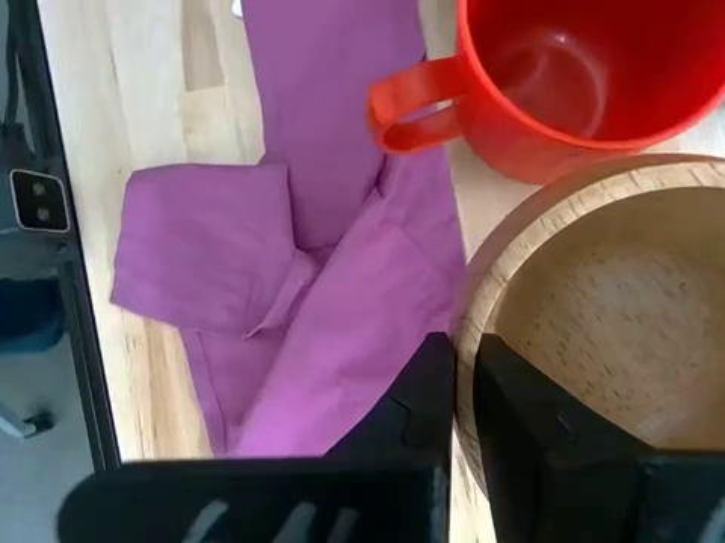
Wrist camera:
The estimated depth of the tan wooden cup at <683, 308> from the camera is 11.7 cm.
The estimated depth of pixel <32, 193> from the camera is 36.8 cm.
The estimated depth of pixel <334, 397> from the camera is 36.2 cm.
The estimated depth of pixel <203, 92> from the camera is 39.2 cm.
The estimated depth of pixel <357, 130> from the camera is 36.3 cm.
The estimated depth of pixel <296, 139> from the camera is 37.6 cm.
